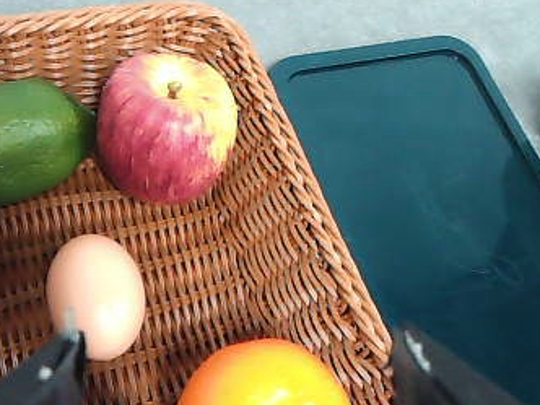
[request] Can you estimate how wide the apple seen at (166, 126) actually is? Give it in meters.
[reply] Roughly 0.069 m.
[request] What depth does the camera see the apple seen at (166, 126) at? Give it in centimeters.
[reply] The apple seen at (166, 126) sits about 34.6 cm away.
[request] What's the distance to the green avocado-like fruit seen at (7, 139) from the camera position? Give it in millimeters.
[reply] Estimated at 343 mm.
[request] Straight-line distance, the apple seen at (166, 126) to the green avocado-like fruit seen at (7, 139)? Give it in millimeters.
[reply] Around 74 mm.
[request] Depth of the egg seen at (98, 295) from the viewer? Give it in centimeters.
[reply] The depth is 32.7 cm.
